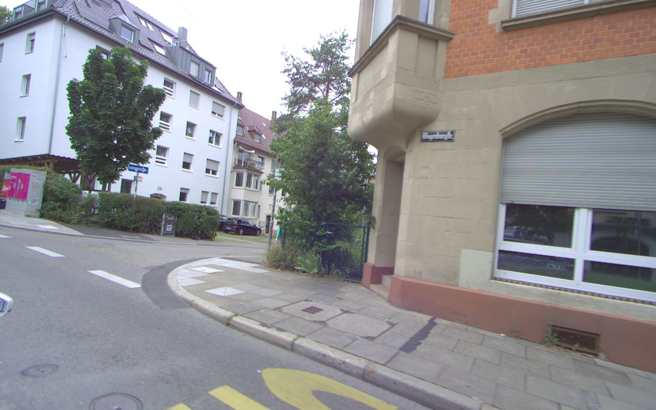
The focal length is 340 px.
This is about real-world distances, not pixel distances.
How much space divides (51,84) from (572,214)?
27.7 meters

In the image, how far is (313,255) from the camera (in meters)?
8.14

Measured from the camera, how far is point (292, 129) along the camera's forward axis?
8.19 meters

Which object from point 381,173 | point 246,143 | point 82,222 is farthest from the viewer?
point 246,143

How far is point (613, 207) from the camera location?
4639 millimetres

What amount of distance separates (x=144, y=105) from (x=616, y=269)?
18.2m

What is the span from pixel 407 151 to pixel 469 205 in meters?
1.46

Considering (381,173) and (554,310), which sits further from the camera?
(381,173)

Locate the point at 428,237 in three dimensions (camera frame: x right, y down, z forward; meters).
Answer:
(1.66, 0.37, 5.68)

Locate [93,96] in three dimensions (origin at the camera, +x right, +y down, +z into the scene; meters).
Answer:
(-10.07, -4.84, 14.40)

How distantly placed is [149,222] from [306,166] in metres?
11.0

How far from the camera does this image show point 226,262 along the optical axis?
8938mm

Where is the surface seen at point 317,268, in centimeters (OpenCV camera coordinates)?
(-28, 122, 791)

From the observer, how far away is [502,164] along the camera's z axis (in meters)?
5.29

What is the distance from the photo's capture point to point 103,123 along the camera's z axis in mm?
14400

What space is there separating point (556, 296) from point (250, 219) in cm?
3405

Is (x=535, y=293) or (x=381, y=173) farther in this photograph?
(x=381, y=173)

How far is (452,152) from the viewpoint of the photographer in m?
5.53

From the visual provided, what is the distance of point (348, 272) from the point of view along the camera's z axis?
26.5 feet

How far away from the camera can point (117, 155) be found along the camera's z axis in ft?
50.4

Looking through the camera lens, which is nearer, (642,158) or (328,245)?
(642,158)

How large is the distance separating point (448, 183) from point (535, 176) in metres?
1.26

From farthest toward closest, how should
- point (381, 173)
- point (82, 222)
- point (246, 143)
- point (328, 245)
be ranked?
point (246, 143) > point (82, 222) > point (328, 245) > point (381, 173)
